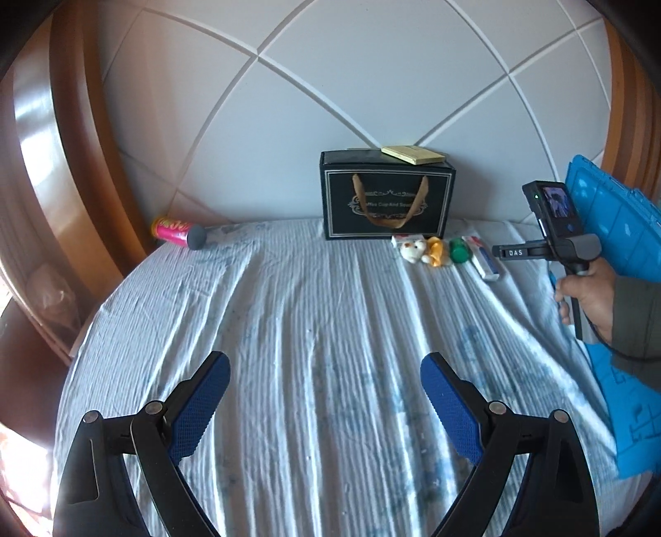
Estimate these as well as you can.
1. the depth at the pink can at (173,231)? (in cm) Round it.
about 58 centimeters
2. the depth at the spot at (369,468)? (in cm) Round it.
about 25 centimeters
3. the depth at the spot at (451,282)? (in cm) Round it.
about 46 centimeters
